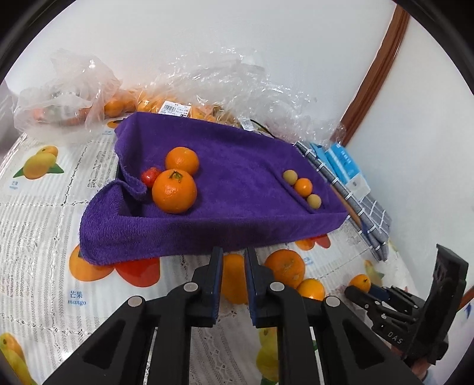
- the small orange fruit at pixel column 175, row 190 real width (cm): 4.1
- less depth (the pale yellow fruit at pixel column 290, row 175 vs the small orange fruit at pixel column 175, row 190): small orange fruit
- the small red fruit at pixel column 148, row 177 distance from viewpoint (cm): 16.7
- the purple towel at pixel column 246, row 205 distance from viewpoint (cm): 22.5
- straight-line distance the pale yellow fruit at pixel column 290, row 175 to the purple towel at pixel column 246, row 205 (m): 0.117
